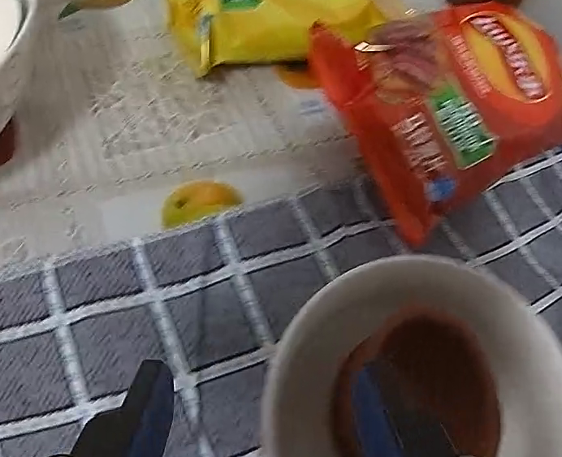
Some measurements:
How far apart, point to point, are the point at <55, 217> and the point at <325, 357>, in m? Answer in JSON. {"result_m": 0.138}
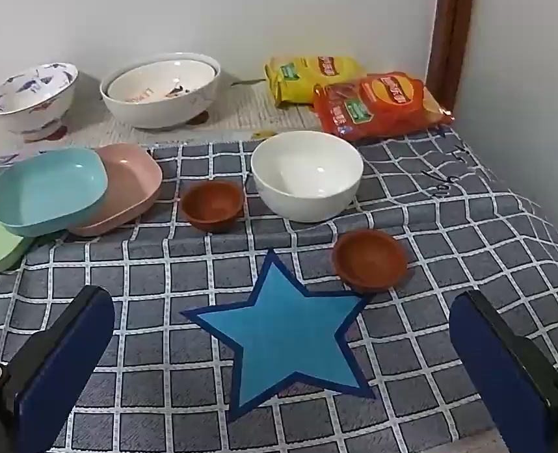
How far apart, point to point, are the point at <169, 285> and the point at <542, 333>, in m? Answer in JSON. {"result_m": 0.366}
